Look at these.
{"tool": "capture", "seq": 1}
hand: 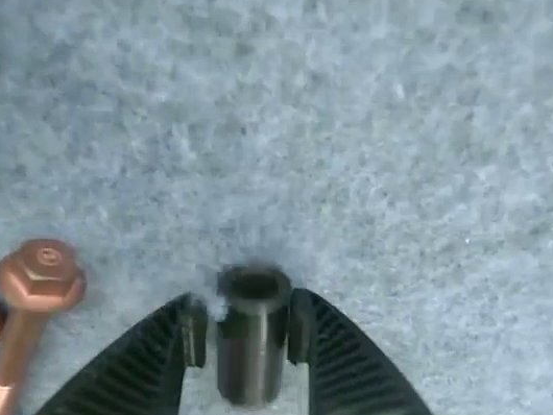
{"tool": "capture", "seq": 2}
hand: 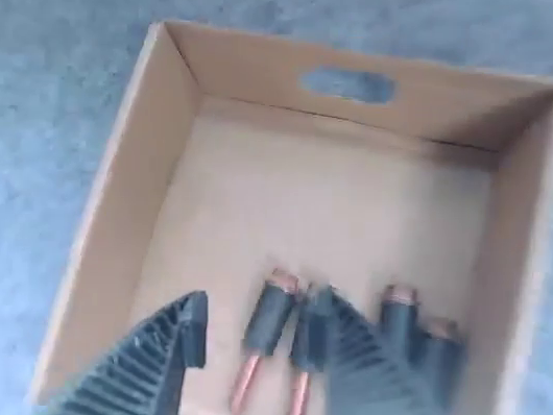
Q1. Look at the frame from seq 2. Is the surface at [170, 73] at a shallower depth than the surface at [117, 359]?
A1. Nope

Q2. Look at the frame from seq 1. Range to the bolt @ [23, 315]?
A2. 11.9 centimeters

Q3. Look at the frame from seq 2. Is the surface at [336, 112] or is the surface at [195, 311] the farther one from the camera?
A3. The surface at [336, 112]

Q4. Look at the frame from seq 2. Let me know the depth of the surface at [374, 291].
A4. 25.1 centimeters

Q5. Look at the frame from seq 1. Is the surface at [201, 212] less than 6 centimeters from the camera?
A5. Nope

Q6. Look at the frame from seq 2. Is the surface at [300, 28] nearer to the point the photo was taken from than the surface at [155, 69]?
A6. Nope

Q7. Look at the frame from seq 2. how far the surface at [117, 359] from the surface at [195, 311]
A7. 2.5 centimeters

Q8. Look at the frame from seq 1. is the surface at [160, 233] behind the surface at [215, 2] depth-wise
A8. Yep

